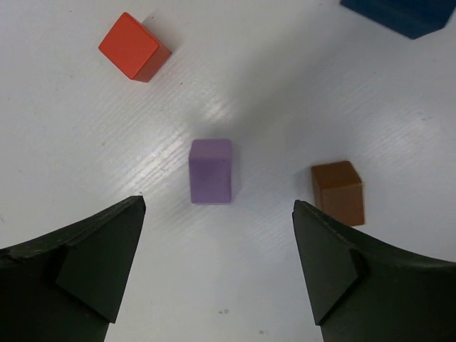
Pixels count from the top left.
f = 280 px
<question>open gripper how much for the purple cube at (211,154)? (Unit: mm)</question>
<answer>~29 mm</answer>
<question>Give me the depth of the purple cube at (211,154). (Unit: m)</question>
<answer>~0.198 m</answer>
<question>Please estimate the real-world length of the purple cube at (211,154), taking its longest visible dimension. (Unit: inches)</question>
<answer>~1.9 in</answer>
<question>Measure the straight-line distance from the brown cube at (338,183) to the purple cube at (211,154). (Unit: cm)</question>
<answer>~9.2 cm</answer>
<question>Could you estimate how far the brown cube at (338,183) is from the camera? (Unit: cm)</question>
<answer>~19.9 cm</answer>
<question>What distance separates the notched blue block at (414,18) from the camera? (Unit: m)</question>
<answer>~0.166 m</answer>
